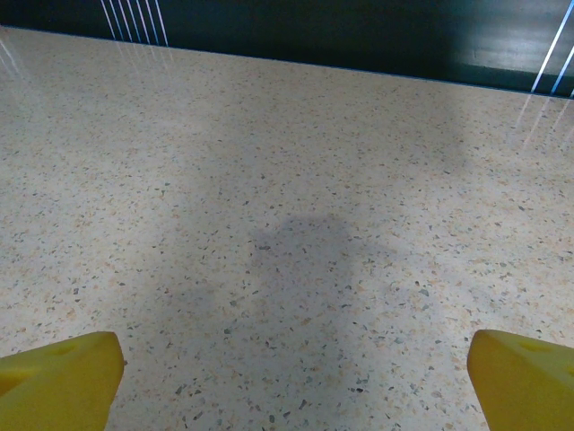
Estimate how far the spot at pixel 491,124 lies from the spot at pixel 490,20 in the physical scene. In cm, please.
12.6 cm
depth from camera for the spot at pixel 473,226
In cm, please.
23.6 cm
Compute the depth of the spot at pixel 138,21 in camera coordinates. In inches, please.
21.3 in
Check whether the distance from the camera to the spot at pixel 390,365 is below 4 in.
no
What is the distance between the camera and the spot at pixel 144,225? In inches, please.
10.0 in
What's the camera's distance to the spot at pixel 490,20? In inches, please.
14.1 in
